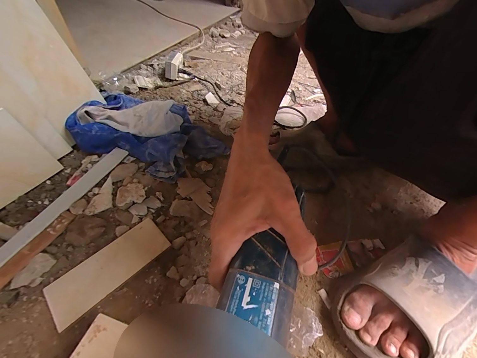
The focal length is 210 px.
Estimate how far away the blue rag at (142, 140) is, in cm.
53.3
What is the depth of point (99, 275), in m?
0.333
